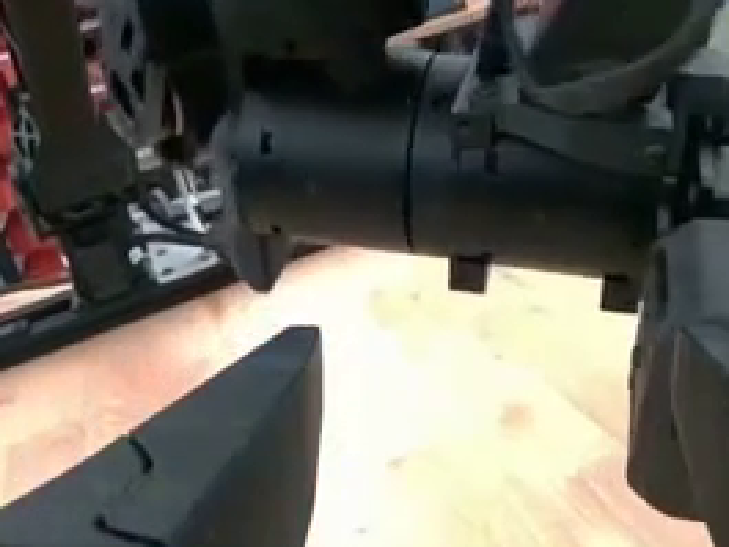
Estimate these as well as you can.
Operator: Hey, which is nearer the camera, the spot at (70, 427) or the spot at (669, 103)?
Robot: The spot at (669, 103)
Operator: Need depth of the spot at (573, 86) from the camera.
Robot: 19.7 cm
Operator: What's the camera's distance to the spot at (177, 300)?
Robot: 69.9 cm
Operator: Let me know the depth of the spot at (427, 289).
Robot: 59.7 cm
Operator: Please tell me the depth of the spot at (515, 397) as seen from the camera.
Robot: 45.5 cm
